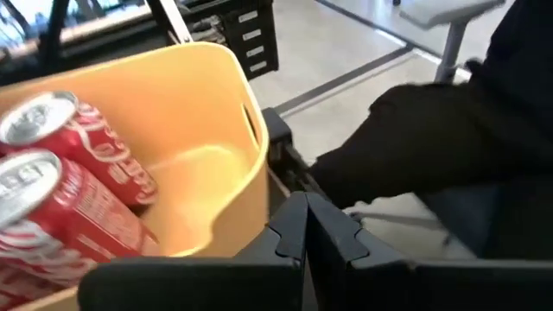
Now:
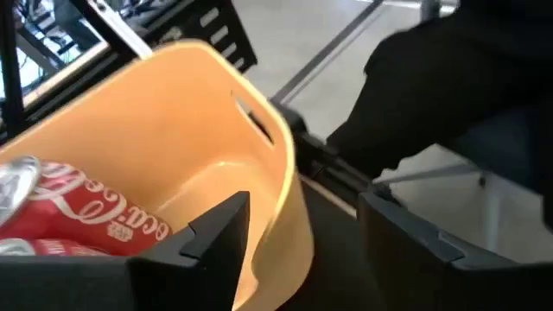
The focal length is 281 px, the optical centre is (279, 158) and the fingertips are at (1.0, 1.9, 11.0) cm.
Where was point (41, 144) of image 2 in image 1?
[79, 86]
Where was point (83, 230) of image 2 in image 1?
[93, 162]
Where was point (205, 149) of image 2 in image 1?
[205, 132]
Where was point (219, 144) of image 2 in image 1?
[218, 133]
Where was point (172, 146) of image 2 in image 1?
[177, 122]
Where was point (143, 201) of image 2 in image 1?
[142, 157]
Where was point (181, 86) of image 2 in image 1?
[201, 77]
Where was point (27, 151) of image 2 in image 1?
[67, 87]
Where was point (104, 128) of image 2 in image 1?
[129, 91]
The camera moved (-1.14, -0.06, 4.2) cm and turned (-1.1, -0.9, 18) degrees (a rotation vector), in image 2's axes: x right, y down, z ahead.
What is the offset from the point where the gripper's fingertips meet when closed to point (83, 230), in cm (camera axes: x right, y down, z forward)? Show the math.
Match in image 1: (93, 162)
Lens distortion: small
With the camera's turn undone = (93, 162) rotated by (1.1, 0.9, -18) degrees = (109, 213)
Disparity in x = 109 − 83 = 26 px
Pixels from centre = 109 − 279 = -170 px
Depth = (focal length × move right − pixels from centre × move ahead) ÷ disparity = (281 × (-1.14) − (-170) × 4.2) ÷ 26 = (-320.34 − (-714)) ÷ 26 = 393.66 ÷ 26 = 15.1 cm
Right of the camera ≈ -10.7 cm
Down from the camera ≈ 4.0 cm
From the fingertips = (right, down, depth) − fingertips = (-10.7, 4.0, 15.1) − (1.0, 1.9, 11.0) = (-11.7, 2.1, 4.1) cm
Between the fingers? no
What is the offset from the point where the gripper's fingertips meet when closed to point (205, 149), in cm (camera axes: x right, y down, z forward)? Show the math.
Match in image 1: (205, 132)
Lens distortion: small
With the camera's turn undone = (205, 132) rotated by (1.1, 0.9, -18) degrees = (204, 150)
Disparity in x = 204 − 205 = -1 px, too small to triangulate
Estimated depth ≈ 26.5 cm
Right of the camera = (x − centre x) × depth ÷ focal length = (205 − 279) × 26.5 ÷ 281 = -7.0 cm
Down from the camera = (y − centre y) × depth ÷ focal length = (149 − 158) × 26.5 ÷ 281 = -0.8 cm
From the fingertips = (right, down, depth) − fingertips = (-7.0, -0.8, 26.5) − (1.0, 1.9, 11.0) = (-8.0, -2.7, 15.5) cm
Between the fingers? no
